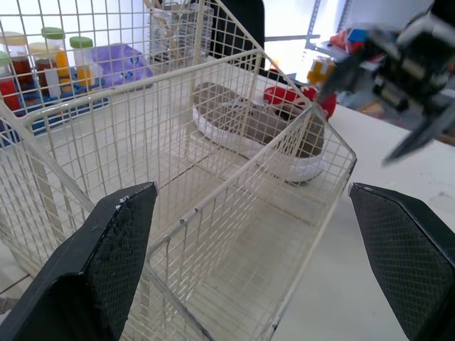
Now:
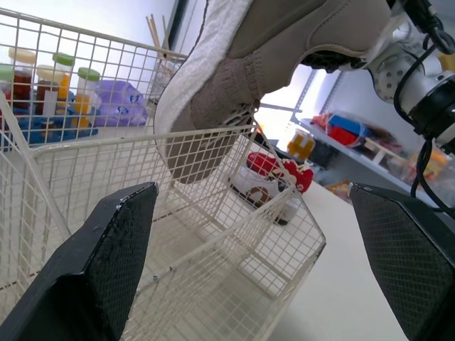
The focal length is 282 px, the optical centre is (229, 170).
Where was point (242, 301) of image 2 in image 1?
[282, 231]
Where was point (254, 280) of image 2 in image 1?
[289, 210]
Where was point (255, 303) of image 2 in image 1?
[295, 231]
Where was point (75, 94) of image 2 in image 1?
[75, 68]
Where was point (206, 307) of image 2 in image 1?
[247, 242]
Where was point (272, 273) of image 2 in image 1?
[306, 201]
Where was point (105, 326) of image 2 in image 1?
on the gripper
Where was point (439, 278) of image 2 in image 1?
on the gripper
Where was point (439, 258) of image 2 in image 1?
on the gripper
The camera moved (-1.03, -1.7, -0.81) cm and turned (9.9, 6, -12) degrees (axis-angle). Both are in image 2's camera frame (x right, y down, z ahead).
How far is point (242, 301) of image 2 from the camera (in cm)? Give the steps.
Same point in image 1: (282, 231)
Lens distortion: small
Without the rotation = (282, 231) rotated by (-9.9, -6, 12) degrees = (235, 290)
Shift in y = 290 - 301 = -11 px
Pixels from centre = 290 - 170 = 120 px
Depth = (focal length · move down - pixels from centre · move ahead) / shift = (282 · (-1.7) - 120 · (-0.81)) / (-11) = (-479.4 - (-97.2)) / (-11) = -382.2 / (-11) = 34.7 cm
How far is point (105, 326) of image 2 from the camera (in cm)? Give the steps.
Same point in image 1: it moves with the camera, so can't triangulate
Depth ≈ 6.2 cm
